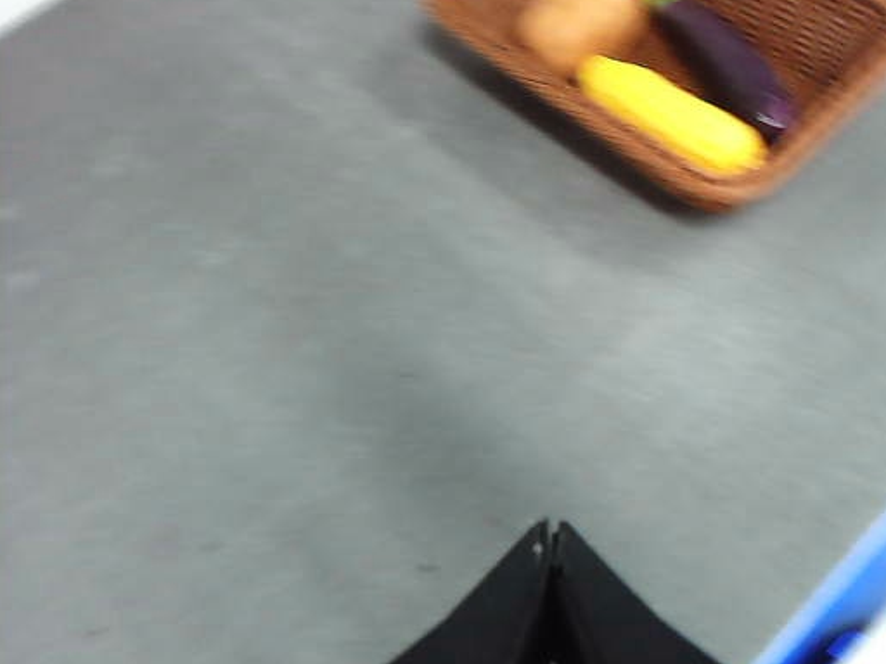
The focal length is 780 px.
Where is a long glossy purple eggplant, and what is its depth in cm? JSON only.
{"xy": [739, 82], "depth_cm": 52.0}
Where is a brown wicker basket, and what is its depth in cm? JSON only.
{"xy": [833, 35], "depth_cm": 52.5}
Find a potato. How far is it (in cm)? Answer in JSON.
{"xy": [578, 16], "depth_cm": 56.0}
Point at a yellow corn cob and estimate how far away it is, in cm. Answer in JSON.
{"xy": [717, 142], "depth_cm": 48.4}
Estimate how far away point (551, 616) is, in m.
0.114
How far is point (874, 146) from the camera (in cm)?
52.5
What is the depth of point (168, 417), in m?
0.483
